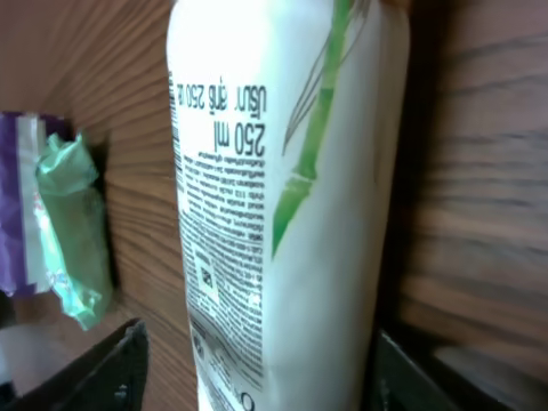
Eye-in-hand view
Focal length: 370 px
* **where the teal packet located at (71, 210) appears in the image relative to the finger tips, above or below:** above
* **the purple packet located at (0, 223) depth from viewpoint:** 25.2 cm
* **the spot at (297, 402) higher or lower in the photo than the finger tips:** lower
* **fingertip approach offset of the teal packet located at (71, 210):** 12.9 cm
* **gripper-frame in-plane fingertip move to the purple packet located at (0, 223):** left 17.7 cm and down 4.6 cm
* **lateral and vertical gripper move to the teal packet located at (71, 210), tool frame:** left 11.3 cm and down 2.5 cm
